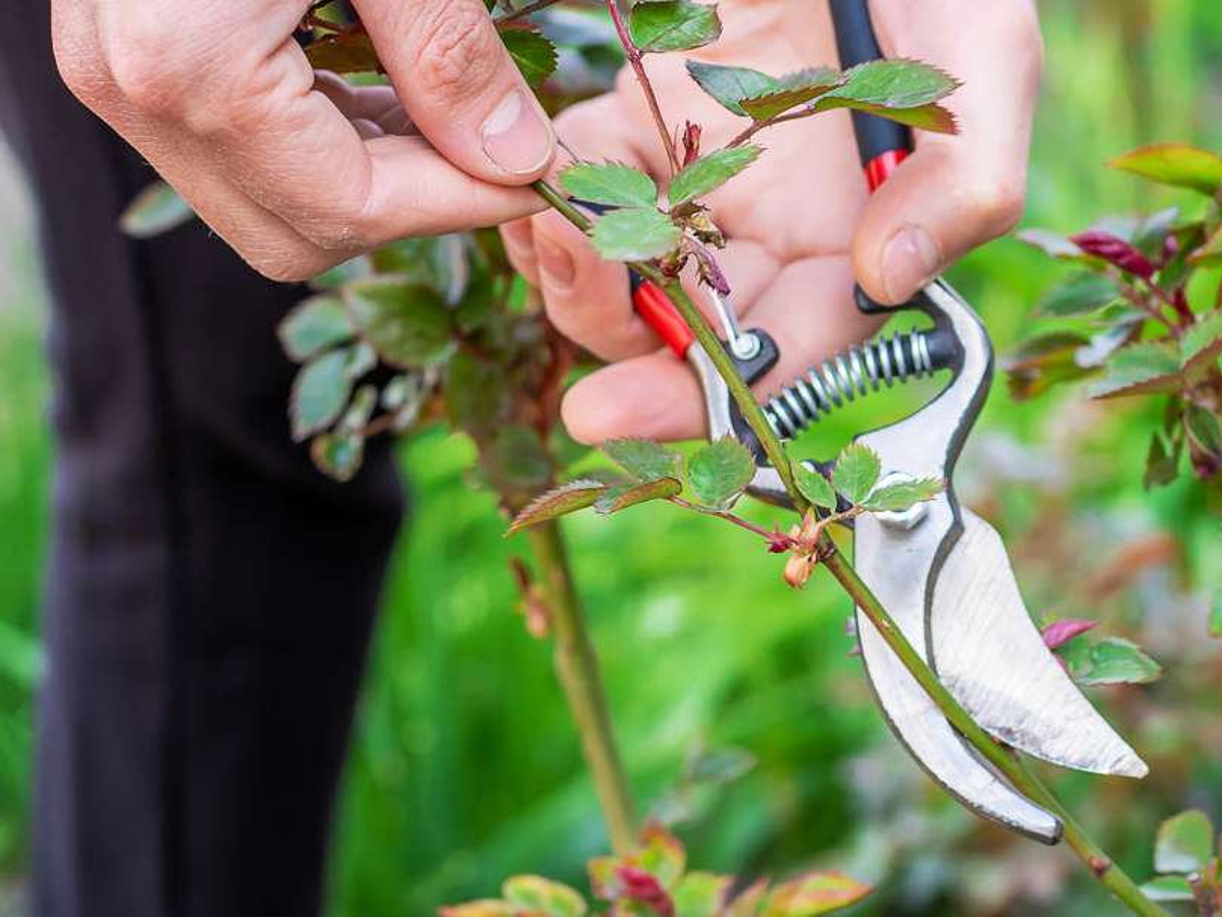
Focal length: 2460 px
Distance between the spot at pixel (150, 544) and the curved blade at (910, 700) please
35.1 centimeters
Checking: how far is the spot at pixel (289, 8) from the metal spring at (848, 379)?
13.2 centimeters
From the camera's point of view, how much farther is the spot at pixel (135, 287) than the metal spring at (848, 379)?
19.9 centimeters
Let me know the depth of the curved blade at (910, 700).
45.7 centimeters
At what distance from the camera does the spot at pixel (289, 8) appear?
44.4 centimeters
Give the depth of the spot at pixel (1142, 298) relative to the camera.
49.0 centimeters
